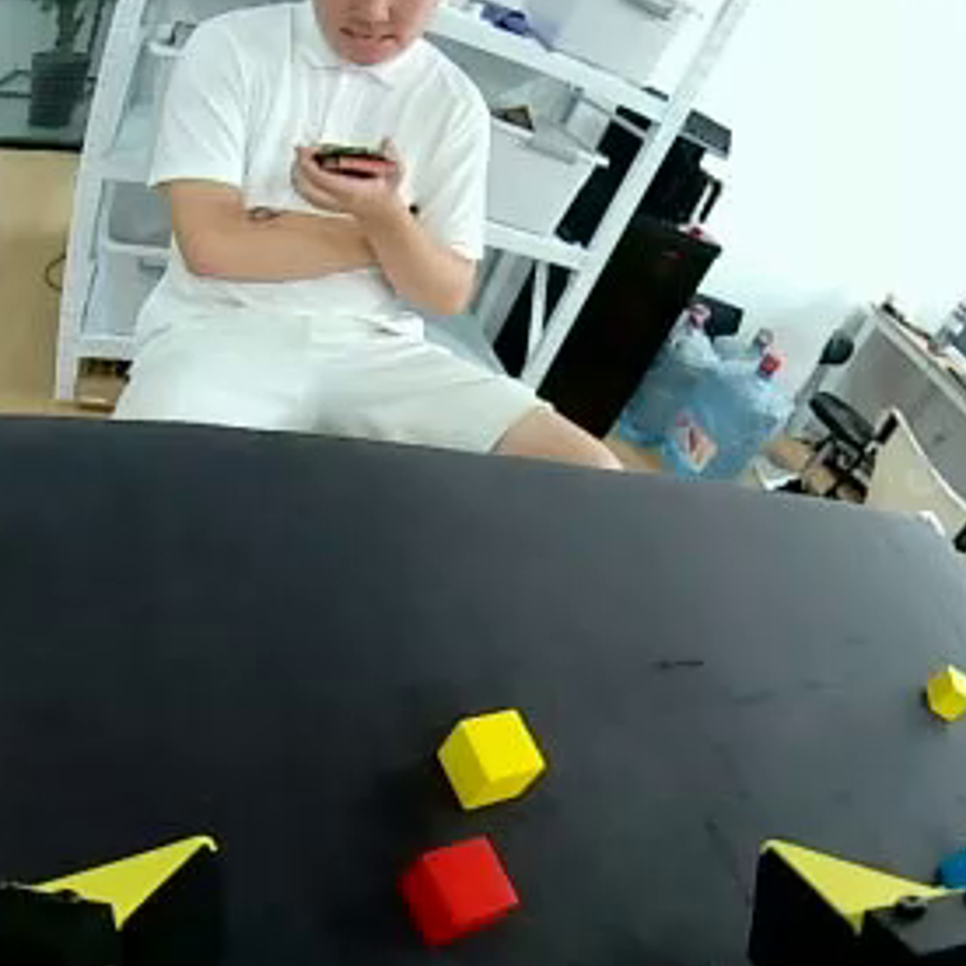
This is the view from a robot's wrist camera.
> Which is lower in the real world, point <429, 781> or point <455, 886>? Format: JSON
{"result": "point <429, 781>"}
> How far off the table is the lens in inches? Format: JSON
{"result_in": 10.7}
